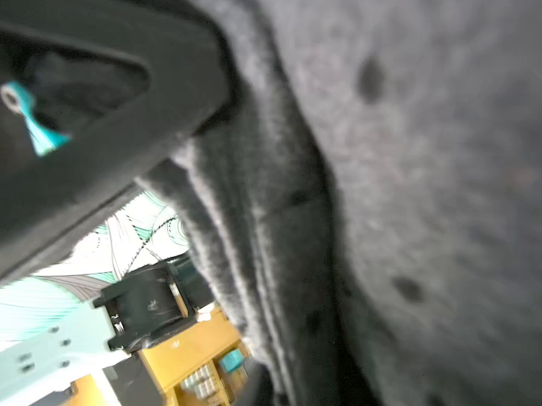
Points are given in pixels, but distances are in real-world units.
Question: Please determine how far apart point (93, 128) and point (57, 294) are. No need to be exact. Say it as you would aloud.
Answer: Seventy centimetres.

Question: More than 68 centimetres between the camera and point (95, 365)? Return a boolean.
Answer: False

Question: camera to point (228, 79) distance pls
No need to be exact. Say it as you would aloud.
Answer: Six centimetres.

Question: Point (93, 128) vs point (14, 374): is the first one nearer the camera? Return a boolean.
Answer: True

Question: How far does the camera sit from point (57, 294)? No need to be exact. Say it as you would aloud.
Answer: Sixty centimetres.

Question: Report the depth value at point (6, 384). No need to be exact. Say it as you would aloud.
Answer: Twenty-six centimetres.

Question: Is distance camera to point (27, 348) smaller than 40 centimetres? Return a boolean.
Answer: True

